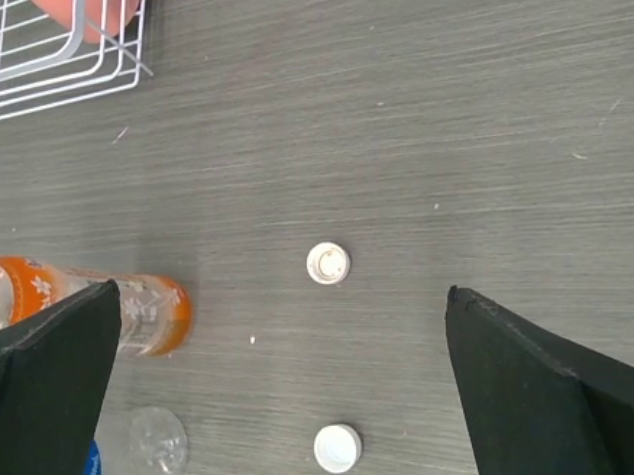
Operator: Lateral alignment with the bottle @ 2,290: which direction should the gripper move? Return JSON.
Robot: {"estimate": "left"}
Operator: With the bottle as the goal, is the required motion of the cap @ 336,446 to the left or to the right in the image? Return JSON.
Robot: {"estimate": "left"}
